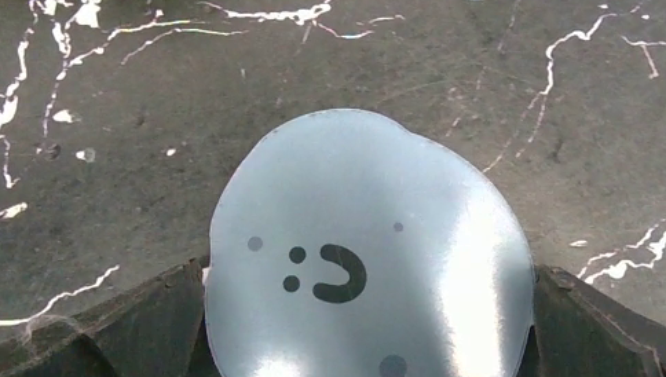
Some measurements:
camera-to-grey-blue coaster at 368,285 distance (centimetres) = 15
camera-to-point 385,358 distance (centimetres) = 15
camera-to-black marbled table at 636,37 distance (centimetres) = 15
